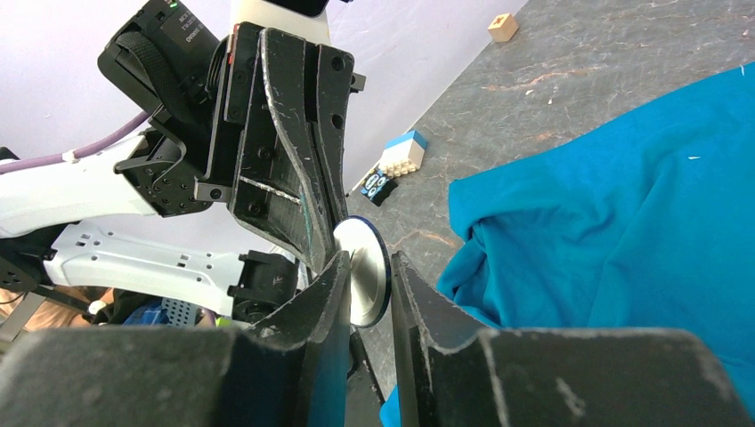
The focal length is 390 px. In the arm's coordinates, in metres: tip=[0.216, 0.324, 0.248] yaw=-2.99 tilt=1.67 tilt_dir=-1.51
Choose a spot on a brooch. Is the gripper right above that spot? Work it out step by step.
Brooch: at (361, 276)
Going straight down, the gripper lands at: (586, 416)
Gap right in the image ≈ -0.002 m
Gap up in the image ≈ -0.009 m (measured in the arm's xy plane; from this camera angle, the point appears above the landing spot)
Image right, in the arm's axes = (cos(yaw), sin(yaw)) = (cos(-2.99), sin(-2.99)) = (-0.989, -0.151)
Image up, in the arm's axes = (-sin(yaw), cos(yaw)) = (0.151, -0.989)
Move = gap right * image right + gap up * image up = -0.002 * (-0.989, -0.151) + (-0.009) * (0.151, -0.989) = (0.001, 0.009) m
New position = tip + move = (0.216, 0.324) + (0.001, 0.009) = (0.217, 0.333) m
Length of the move = sqrt(0.001^2 + 0.009^2) = 0.009 m
Lined up (within 0.02 m)? 0.009 < 0.02, so yes
